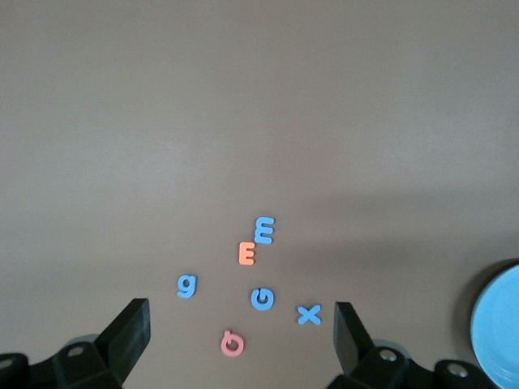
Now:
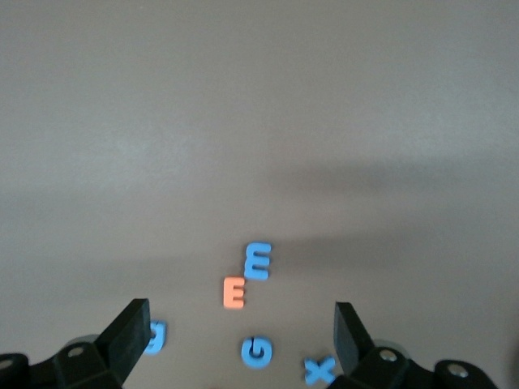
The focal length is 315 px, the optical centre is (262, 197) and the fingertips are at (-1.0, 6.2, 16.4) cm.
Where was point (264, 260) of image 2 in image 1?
[269, 230]
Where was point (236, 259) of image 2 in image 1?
[248, 229]
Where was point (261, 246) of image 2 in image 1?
[267, 219]
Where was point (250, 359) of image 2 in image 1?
[257, 304]
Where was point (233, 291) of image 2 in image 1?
[246, 252]
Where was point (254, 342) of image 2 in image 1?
[260, 291]
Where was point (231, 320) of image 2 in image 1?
[244, 274]
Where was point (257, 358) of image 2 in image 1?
[262, 303]
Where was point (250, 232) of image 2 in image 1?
[259, 210]
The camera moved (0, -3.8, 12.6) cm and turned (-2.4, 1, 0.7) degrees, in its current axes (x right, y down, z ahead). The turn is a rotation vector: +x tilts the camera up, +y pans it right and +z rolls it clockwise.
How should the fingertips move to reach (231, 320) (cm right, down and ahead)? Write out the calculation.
In image 1: (244, 274)
Lens distortion: small
With the camera's turn undone = (244, 274) rotated by (2.4, -1, -0.7) degrees = (240, 260)
Shift in y = 260 - 320 = -60 px
Pixels from centre = 260 - 197 = 63 px
Depth = (focal length * move down - pixels from centre * move ahead) / shift = (315 * (-3.8) - 63 * 12.6) / (-60) = (-1197 - 793.8) / (-60) = -1990.8 / (-60) = 33.2 cm
Right of the camera = (x - centre x) * depth / focal length = (231 - 262) * 33.2 / 315 = -3.3 cm
Down from the camera = (y - centre y) * depth / focal length = (320 - 197) * 33.2 / 315 = 13.0 cm
From the fingertips = (right, down, depth) - fingertips = (-3.3, 13.0, 33.2) - (-1.0, 6.2, 16.4) = (-2.3, 6.8, 16.8) cm
Would closing now pinch that exact spot? no
